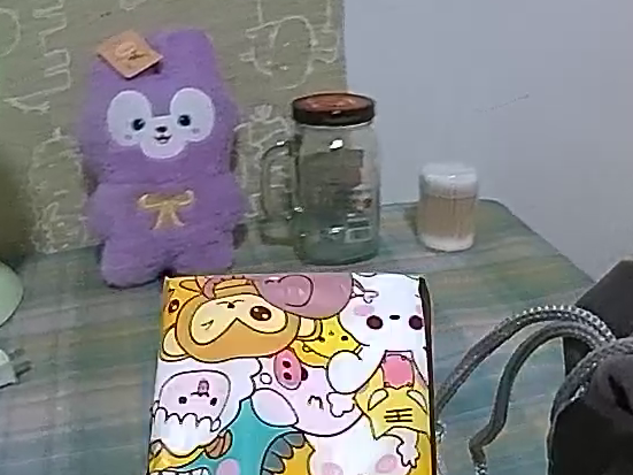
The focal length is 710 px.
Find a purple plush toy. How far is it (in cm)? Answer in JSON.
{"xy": [156, 133], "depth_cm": 56.8}
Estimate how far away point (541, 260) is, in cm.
61.8
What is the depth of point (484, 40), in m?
0.666
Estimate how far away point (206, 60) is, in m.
0.594
